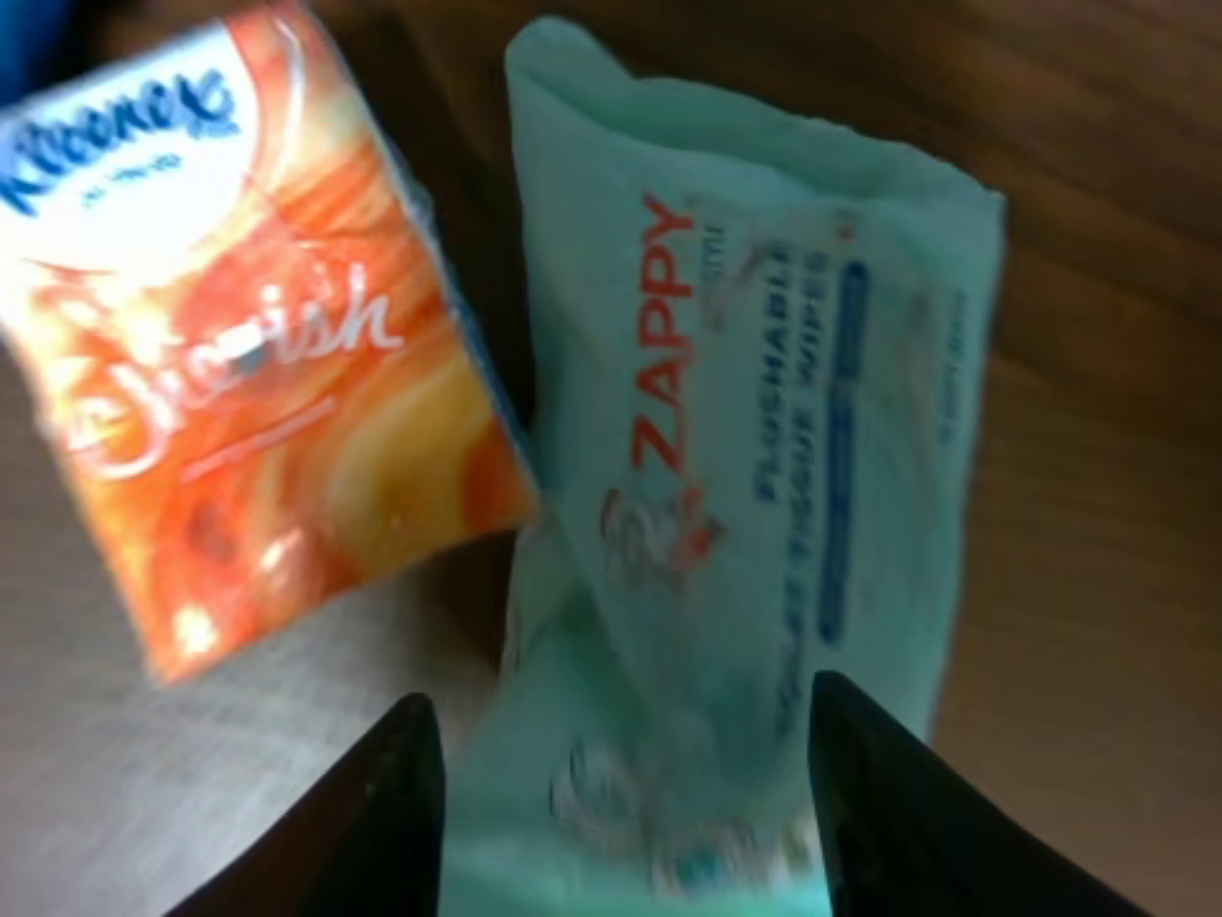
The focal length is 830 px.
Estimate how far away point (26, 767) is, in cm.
12.6
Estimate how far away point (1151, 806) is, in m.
0.153
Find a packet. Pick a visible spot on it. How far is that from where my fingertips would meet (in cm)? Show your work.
Where the fingertips would meet: at (601, 758), depth ≈ 9.5 cm
Packet: at (171, 217), depth ≈ 9.7 cm
Ahead = object depth − fingertip depth = 9.7 − 9.5 = 0.2 cm
Right of the fingertips ≈ -5.1 cm
Down from the fingertips ≈ -6.3 cm
Total distance = √(ahead² + right² + down²) = √(0.2² + (-5.1)² + (-6.3)²) = 8.1 cm
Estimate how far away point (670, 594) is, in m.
0.101
